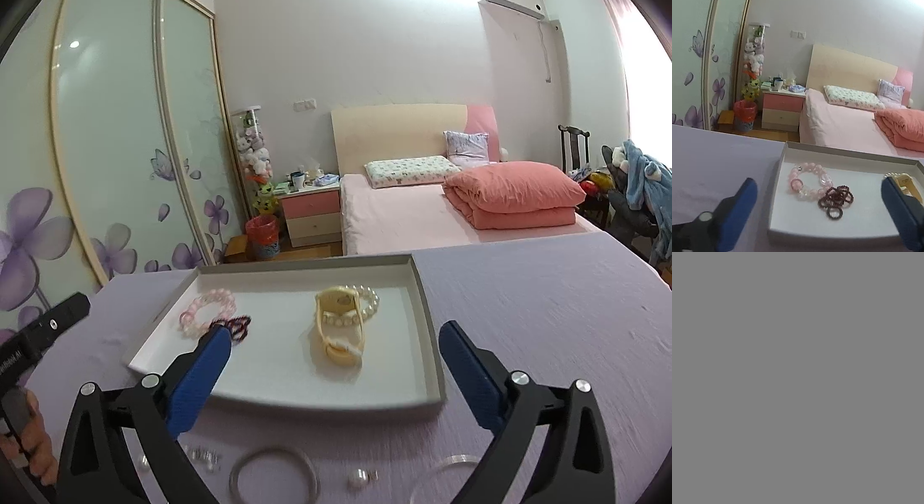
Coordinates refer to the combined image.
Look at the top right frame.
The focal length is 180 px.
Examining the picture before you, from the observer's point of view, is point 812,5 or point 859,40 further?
point 859,40

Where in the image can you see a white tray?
(850, 234)

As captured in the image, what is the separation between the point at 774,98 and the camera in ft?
6.353

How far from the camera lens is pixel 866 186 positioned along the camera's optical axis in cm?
31.4

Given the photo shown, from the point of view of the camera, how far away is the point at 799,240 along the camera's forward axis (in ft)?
0.581

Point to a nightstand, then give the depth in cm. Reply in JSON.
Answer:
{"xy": [781, 107], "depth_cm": 197.9}

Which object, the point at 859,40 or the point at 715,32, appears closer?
the point at 715,32

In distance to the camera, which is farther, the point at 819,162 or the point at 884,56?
the point at 884,56

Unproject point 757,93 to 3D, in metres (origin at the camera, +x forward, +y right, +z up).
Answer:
(2.041, -0.476, 0.379)

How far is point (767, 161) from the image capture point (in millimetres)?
346

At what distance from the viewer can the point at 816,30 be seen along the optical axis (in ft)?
6.405

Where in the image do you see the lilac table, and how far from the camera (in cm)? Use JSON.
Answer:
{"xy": [690, 176], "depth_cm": 26.5}

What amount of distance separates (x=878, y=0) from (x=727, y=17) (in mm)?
1865

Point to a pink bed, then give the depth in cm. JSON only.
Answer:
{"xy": [850, 122], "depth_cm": 146.2}

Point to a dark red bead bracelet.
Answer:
(837, 201)

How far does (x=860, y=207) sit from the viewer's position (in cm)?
26.1

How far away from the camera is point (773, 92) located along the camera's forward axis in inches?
74.83

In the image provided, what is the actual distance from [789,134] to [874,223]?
6.002 ft

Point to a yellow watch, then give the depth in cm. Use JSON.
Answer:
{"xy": [909, 185], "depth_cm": 28.9}

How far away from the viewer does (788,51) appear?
2.058 m

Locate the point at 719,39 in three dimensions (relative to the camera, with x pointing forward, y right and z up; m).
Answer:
(1.379, -0.736, 0.789)

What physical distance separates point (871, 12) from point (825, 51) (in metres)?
0.860

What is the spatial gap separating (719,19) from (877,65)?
6.325 feet
